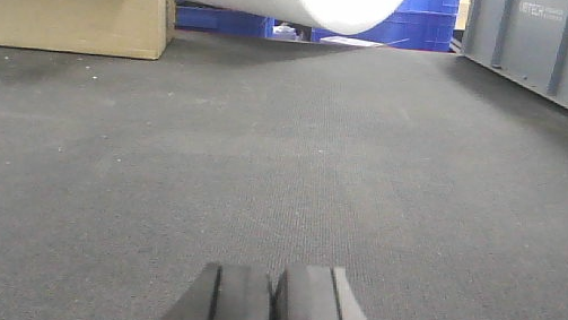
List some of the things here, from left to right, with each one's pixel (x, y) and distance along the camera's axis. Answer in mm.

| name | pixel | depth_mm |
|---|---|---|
| blue plastic crate | [208, 19] | 1323 |
| blue plastic crate | [405, 29] | 1551 |

